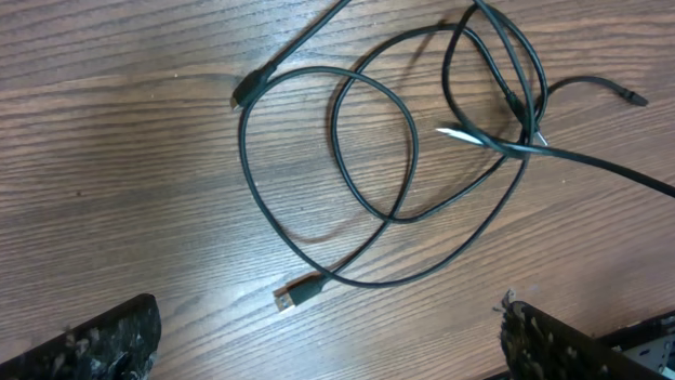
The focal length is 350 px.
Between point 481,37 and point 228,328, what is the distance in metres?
0.305

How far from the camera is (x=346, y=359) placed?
33.5 centimetres

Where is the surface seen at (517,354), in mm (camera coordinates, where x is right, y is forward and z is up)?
(46, 89, -42)

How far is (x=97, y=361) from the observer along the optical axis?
0.070 metres

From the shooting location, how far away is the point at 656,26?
0.306 meters

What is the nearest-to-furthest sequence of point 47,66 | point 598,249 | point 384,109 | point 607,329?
point 47,66 → point 384,109 → point 598,249 → point 607,329

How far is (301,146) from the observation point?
25.5 cm

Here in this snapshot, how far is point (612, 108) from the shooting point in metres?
0.324

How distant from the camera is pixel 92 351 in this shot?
0.225ft

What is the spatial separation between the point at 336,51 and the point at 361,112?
0.046 metres

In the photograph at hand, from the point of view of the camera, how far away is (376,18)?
0.241 meters

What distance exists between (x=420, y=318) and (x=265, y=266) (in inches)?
6.52

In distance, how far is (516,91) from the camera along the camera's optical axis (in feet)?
0.949

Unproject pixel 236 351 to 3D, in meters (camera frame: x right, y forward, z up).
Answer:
(-0.086, 0.297, -0.138)

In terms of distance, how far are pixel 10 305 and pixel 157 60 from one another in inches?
7.71

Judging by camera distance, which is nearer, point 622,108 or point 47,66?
point 47,66

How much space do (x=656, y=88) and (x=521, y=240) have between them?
18.8 centimetres

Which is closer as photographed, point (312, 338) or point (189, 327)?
point (189, 327)

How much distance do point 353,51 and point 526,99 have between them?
0.146m

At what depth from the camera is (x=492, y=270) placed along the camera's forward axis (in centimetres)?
34.9

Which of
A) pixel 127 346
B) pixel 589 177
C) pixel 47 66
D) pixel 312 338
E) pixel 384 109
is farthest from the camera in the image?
pixel 589 177

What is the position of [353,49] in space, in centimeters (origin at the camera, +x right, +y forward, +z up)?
(1.1, 24.3, 9.7)

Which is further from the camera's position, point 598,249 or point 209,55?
point 598,249
